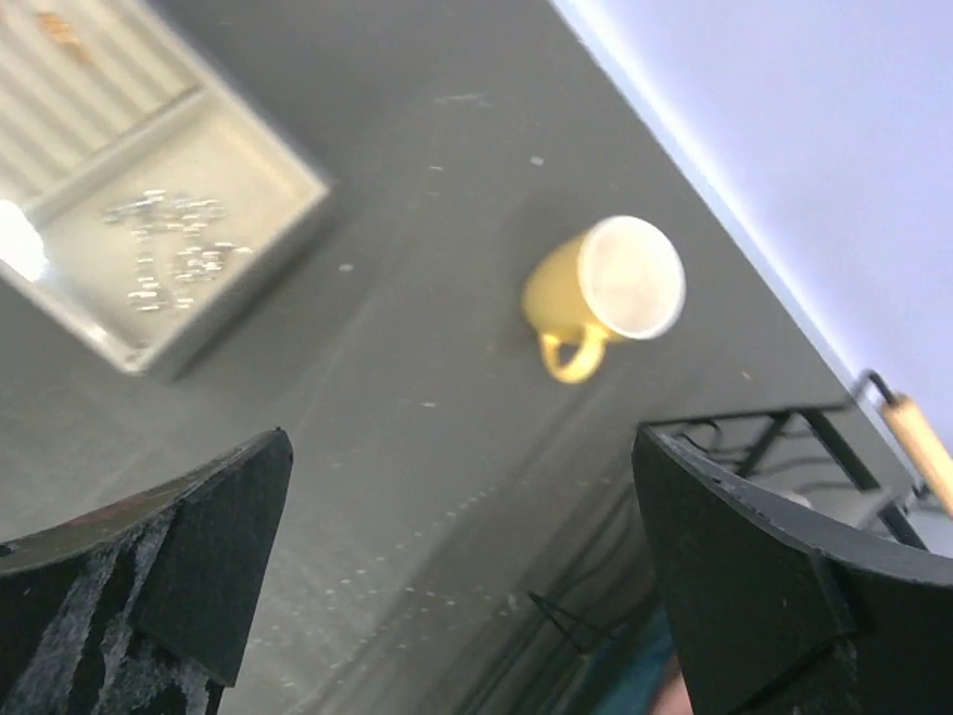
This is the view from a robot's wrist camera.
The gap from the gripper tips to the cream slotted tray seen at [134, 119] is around 26.2cm.
